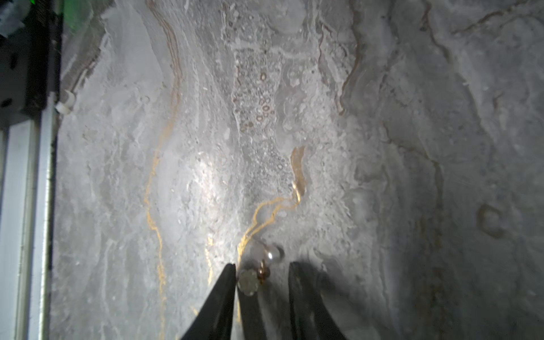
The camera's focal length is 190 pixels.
The side-to-side move that centers the gripper on the loose earring at pixel column 250, row 282 is 0.3 inches to the left.
